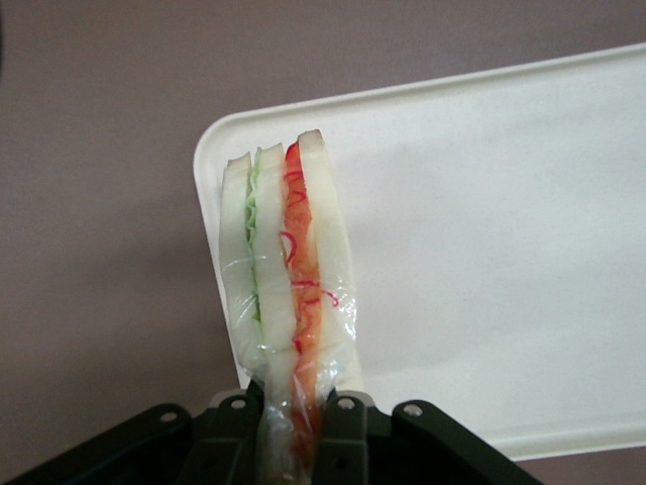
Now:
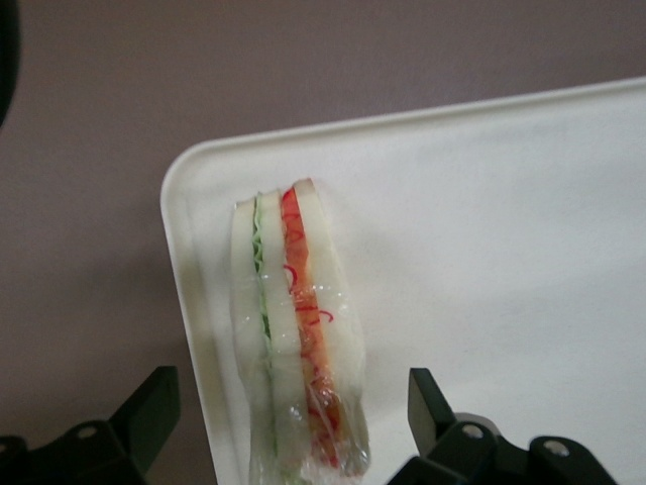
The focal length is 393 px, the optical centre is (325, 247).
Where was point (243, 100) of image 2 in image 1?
[264, 75]
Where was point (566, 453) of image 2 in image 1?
on the gripper
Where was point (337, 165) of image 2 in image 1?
[348, 133]
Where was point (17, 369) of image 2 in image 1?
[75, 316]
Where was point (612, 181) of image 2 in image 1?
[601, 144]
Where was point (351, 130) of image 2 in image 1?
[361, 101]
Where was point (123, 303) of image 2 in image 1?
[162, 259]
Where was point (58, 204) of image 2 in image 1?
[103, 172]
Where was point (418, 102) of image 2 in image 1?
[421, 74]
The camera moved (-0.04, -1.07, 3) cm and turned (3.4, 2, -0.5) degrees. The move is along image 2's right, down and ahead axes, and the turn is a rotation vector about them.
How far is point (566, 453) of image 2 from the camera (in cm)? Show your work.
In image 1: it moves with the camera, so can't triangulate
Estimated depth ≈ 9.3 cm
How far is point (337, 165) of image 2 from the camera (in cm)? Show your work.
In image 1: (348, 133)
Lens distortion: small
Corrected for the turn = (348, 133) rotated by (-3.4, -2, 0.5) degrees = (335, 158)
Disparity in y = 158 − 165 = -7 px, too small to triangulate
Estimated depth ≈ 22.5 cm
